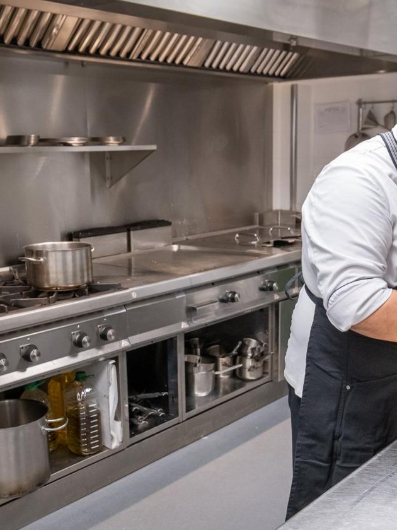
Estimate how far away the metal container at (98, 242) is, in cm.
319.3
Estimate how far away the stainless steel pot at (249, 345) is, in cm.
334.4
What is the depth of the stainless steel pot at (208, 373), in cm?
310.5
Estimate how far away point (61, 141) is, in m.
2.83
